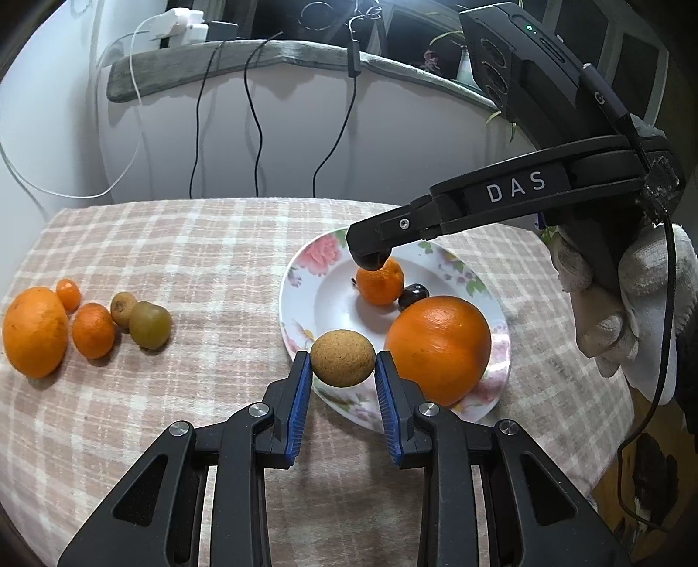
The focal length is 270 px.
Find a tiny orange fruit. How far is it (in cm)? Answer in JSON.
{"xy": [381, 286], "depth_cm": 19.5}
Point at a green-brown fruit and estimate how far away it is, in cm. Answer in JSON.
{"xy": [151, 322], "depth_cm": 14.4}
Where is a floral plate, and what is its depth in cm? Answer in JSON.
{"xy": [318, 298], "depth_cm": 19.1}
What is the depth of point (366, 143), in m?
0.438
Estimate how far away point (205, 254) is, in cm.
22.0
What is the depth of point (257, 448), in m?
0.064
